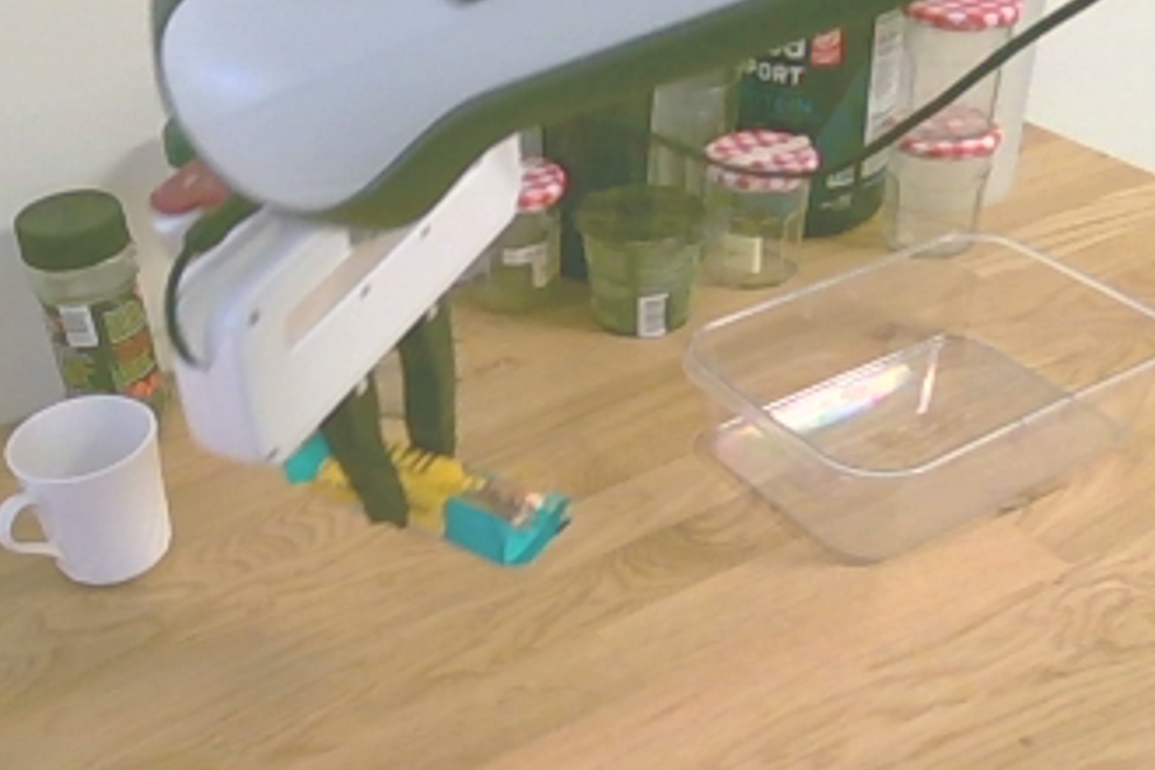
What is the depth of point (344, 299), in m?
0.52
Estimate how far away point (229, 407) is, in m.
0.50
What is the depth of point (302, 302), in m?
0.51
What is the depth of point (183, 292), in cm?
46.9
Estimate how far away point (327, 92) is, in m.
0.34
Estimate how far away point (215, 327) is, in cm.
48.1
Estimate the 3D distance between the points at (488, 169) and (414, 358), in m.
0.09
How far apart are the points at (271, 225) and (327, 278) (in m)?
0.03
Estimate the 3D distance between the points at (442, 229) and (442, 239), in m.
0.004
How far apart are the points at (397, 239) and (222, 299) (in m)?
0.10
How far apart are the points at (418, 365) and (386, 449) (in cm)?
4.4
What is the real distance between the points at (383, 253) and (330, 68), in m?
0.21
